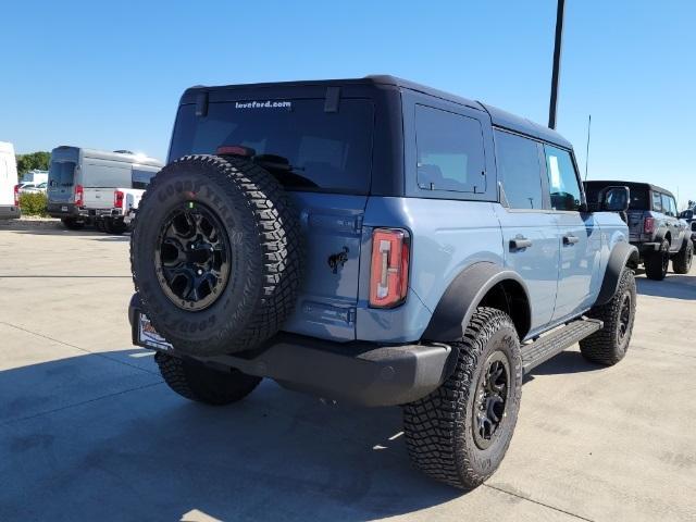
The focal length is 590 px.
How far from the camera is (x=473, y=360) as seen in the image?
112 inches

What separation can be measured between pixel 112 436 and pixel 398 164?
2330 millimetres

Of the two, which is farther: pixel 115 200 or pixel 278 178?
pixel 115 200

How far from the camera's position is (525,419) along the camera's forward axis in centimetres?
407

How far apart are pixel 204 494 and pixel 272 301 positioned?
1.08 meters

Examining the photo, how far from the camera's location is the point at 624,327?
5648mm

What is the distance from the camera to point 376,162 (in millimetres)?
2729

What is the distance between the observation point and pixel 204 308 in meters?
2.65

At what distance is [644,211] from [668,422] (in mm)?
8881

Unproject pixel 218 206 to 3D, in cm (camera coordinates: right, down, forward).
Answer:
(-56, -24, 256)

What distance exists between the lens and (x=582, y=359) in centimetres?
577

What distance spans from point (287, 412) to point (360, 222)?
1.89 metres

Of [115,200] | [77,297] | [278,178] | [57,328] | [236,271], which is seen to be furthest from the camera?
[115,200]

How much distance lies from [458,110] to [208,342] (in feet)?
5.92

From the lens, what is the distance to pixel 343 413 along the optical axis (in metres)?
4.04

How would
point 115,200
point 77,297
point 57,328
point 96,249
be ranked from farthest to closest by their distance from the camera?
point 115,200 → point 96,249 → point 77,297 → point 57,328

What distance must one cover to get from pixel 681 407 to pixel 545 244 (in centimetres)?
178

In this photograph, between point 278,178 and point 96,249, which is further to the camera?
point 96,249

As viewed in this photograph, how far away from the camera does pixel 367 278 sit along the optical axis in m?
2.61

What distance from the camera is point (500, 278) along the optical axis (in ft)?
10.1

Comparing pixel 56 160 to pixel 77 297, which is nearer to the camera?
pixel 77 297

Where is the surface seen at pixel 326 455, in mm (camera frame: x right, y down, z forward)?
(-122, 1116, 3396)

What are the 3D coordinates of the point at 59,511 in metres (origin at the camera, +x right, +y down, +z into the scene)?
(-1.31, 1.14, 2.69)
